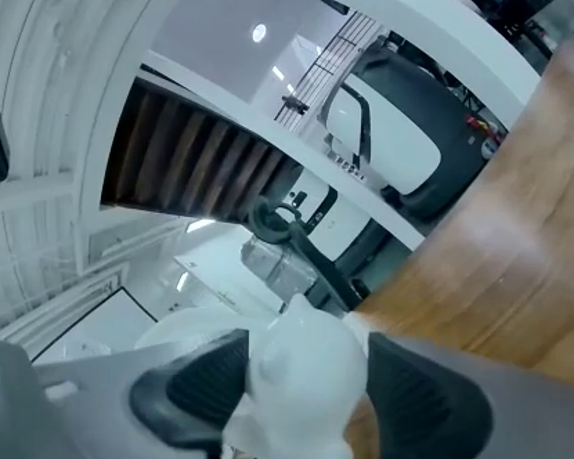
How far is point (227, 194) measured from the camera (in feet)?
8.66

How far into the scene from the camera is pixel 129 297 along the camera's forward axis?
4.041ft

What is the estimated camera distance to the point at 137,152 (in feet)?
5.73

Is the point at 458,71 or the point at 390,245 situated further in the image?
the point at 390,245

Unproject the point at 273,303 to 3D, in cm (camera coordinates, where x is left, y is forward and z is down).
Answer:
(29.1, 406.8, 148.5)

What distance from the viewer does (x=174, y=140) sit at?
75.03 inches

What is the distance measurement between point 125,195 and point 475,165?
2.98 meters

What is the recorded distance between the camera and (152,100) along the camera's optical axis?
1508 millimetres

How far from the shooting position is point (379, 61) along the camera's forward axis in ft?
3.17

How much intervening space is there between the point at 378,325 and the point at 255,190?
2.65m

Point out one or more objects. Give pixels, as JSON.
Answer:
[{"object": "dish", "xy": [299, 378]}]

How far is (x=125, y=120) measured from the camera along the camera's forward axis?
1476 mm

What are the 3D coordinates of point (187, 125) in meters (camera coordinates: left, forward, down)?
(1.008, 1.881, -1.034)

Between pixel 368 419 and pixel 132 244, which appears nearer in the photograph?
pixel 368 419

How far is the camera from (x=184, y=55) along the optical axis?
3492 mm

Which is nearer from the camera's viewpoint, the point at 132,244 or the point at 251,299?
the point at 132,244

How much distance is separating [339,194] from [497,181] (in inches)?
59.78

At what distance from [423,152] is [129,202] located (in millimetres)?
2641
